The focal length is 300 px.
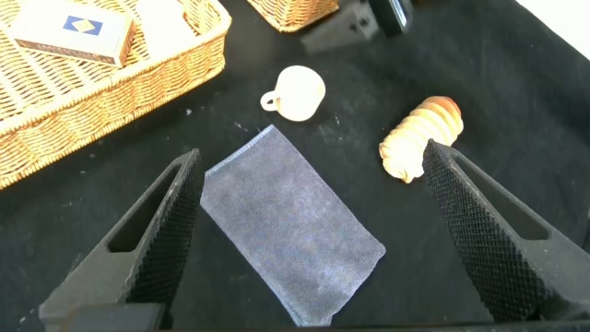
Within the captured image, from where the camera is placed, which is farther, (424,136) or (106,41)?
(424,136)

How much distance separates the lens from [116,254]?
7.0 centimetres

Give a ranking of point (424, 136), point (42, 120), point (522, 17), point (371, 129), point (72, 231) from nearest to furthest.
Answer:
point (42, 120) < point (72, 231) < point (424, 136) < point (371, 129) < point (522, 17)

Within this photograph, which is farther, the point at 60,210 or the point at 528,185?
the point at 528,185

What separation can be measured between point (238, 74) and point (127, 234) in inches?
12.29

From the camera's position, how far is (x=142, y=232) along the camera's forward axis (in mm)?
79

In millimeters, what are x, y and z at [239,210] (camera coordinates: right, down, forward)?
(-48, 44, 285)

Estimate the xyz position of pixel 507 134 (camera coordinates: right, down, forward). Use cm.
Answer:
(32.6, -4.6, 44.1)

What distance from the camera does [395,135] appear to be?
359 millimetres

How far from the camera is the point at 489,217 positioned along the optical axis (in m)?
0.083

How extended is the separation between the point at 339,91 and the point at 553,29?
1.788ft

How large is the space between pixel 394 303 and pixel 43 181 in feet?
1.124

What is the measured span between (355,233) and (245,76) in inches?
8.75

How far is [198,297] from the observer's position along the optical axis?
255 millimetres

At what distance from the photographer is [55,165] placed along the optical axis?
0.878 feet

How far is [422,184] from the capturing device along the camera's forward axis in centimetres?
36.2

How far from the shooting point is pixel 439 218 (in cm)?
34.7

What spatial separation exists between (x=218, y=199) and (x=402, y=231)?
0.656 ft

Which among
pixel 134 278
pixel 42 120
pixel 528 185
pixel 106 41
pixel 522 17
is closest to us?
pixel 134 278

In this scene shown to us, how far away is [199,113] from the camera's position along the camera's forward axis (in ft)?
1.066

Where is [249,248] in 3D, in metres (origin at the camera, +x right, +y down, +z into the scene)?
(-0.037, 0.077, 0.274)

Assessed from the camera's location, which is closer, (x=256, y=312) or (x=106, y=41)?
(x=256, y=312)
